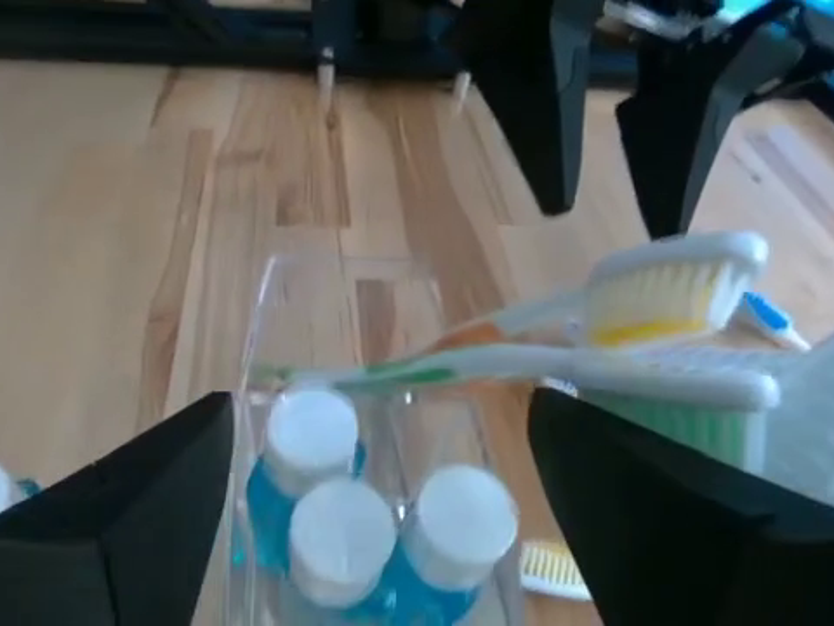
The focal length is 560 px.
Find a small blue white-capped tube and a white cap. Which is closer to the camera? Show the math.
Small blue white-capped tube: pixel (761, 315), depth ≈ 29.4 cm
White cap: pixel (344, 529), depth ≈ 11.8 cm
Depths: 11.8 < 29.4
Answer: white cap
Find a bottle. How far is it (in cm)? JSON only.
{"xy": [310, 452], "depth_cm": 12.9}
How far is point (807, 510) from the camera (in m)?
0.061
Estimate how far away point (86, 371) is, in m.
0.249
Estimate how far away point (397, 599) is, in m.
0.121
